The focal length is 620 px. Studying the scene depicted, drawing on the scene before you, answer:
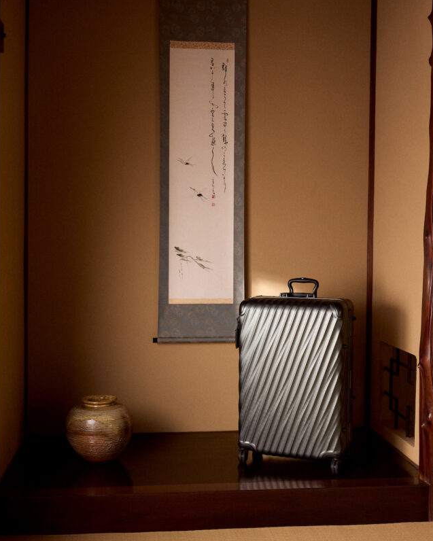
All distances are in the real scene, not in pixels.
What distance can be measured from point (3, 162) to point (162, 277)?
3.80 feet

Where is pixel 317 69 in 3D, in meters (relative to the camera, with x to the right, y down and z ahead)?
(0.61, -1.22, 3.73)

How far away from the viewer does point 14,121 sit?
10.4 ft

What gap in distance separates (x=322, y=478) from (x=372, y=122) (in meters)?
2.09

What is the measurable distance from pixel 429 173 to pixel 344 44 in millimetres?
1221

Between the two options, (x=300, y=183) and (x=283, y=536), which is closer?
(x=283, y=536)

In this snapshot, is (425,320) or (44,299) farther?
(44,299)

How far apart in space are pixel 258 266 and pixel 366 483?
1383 mm

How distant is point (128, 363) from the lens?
3.68 m

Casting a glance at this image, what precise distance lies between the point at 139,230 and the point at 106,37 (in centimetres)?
114

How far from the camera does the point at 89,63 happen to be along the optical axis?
3.57 metres

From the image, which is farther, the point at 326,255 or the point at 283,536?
the point at 326,255

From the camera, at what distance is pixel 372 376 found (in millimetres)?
3830

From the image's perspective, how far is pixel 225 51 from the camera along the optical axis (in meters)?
3.63

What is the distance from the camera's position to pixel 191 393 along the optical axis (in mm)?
3736

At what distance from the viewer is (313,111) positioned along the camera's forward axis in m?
3.75

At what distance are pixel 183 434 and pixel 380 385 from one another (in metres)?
1.20

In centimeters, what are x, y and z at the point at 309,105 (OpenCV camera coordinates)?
(57, -101, 374)

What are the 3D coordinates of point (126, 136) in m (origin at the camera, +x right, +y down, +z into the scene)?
(-0.53, -0.79, 3.62)

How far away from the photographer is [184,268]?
12.0ft

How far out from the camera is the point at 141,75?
11.9ft
